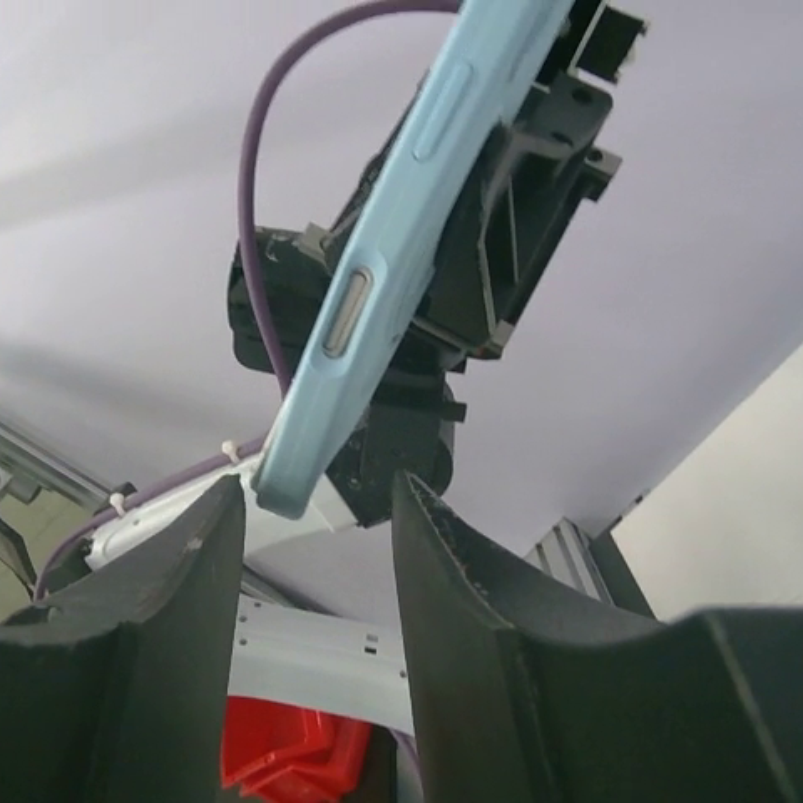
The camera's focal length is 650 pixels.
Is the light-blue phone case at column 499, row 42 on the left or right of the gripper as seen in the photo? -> Easy: right.
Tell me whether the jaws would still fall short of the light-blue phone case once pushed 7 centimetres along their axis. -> no
